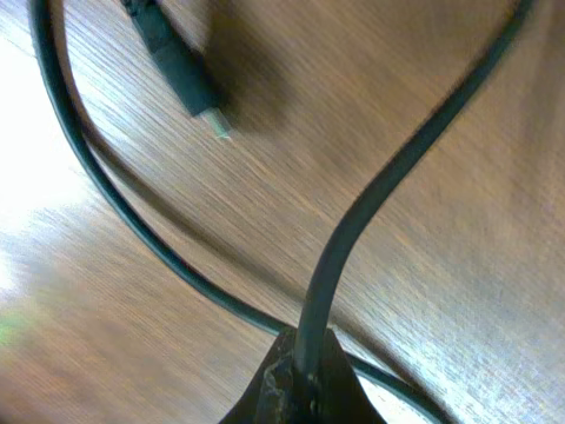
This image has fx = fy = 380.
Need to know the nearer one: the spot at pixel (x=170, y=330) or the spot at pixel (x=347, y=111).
The spot at pixel (x=347, y=111).

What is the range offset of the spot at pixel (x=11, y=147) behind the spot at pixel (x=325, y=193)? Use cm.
About 3 centimetres.

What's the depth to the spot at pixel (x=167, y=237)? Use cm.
About 15 centimetres.

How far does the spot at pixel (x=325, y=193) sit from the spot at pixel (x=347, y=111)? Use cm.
About 3 centimetres.

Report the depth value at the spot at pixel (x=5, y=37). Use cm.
About 15 centimetres.

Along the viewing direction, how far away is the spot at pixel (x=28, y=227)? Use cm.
About 17 centimetres.

